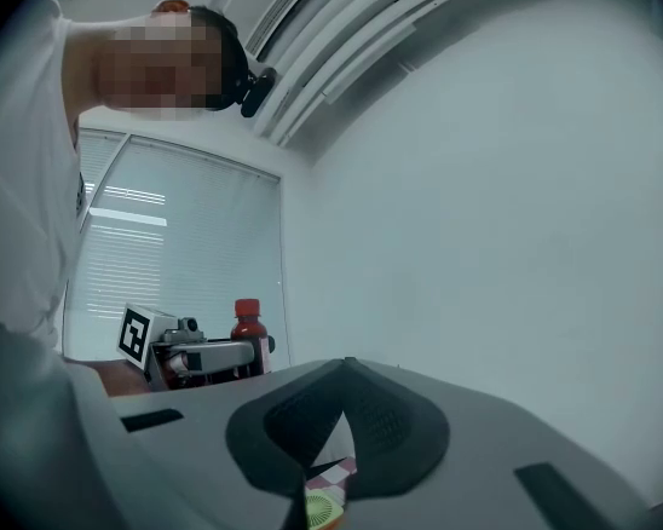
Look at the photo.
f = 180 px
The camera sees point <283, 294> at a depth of 1078 mm.
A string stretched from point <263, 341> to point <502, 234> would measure 722 mm.
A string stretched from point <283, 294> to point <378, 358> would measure 639 mm.
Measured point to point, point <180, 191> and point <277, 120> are 1004 mm apart.
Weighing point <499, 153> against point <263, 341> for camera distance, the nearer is point <263, 341>.
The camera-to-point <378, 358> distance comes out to 799 mm.
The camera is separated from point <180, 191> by 849 mm.
